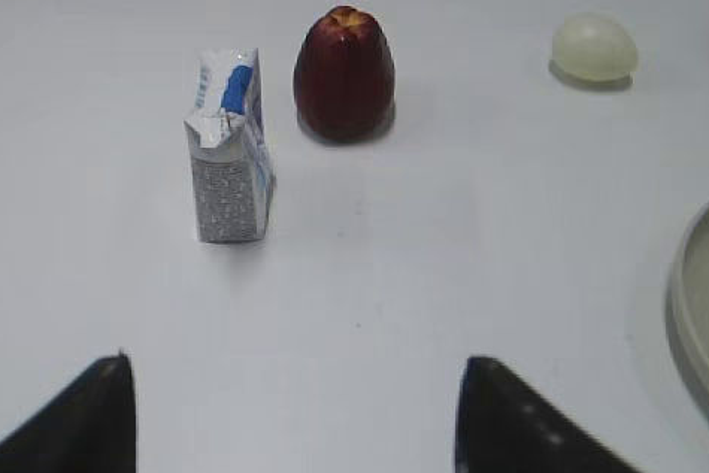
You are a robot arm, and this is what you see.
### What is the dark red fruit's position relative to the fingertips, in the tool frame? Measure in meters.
right: 0.033m, then up: 0.002m, then forward: 0.334m

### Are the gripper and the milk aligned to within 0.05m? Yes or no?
yes

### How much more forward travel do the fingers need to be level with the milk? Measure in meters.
about 0.256m

